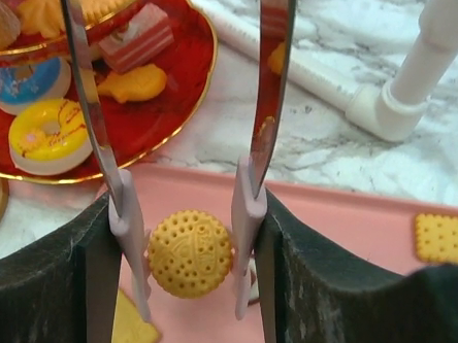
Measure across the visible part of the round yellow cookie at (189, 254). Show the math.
Real size ≈ 4.7 cm
Edges: (189, 210), (189, 298)
Size in the image = 298 − 210 = 88 px
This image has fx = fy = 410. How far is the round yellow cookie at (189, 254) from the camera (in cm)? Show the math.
Distance = focal length × real size ÷ size in the image = 410 × 4.7 ÷ 88 = 21.9 cm
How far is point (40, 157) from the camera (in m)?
0.298
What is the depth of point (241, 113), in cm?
35.0
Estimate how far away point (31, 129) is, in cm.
30.9
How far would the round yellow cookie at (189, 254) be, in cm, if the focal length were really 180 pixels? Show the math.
Distance = focal length × real size ÷ size in the image = 180 × 4.7 ÷ 88 = 9.6 cm
